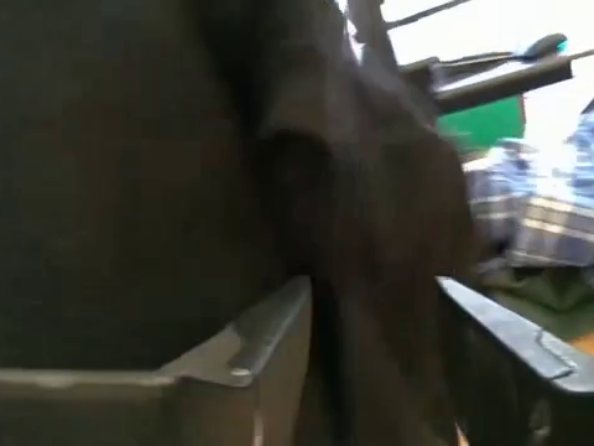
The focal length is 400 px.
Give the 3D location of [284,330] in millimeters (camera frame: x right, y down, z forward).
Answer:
(-2, 19, 73)

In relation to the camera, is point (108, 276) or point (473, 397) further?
point (108, 276)

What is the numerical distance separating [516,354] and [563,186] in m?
0.335

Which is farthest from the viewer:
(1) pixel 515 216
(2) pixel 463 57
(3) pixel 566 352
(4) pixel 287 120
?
(2) pixel 463 57

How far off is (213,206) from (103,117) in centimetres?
3.7

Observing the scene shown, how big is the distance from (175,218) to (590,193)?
0.343 metres

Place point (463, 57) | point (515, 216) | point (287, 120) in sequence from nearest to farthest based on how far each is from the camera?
point (287, 120) → point (515, 216) → point (463, 57)

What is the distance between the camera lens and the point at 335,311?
10.9 centimetres

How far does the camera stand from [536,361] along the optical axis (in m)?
0.060

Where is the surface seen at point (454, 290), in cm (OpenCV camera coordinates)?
(3.6, 1.6, 9.0)

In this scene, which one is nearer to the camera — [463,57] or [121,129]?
[121,129]

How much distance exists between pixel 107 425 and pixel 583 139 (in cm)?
46.9

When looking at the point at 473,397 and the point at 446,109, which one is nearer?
the point at 473,397

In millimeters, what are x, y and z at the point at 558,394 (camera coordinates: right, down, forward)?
(35, 23, 51)

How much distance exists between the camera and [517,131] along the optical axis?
107.4cm

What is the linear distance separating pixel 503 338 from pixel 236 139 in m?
0.085

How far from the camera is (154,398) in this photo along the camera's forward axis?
35mm

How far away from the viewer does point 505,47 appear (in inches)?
34.31

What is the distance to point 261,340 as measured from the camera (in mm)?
69

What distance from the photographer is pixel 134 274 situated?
0.111 m

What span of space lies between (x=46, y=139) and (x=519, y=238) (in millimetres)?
334

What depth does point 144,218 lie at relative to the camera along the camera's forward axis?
11.2 cm

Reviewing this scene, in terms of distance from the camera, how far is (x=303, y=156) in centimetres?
10.9
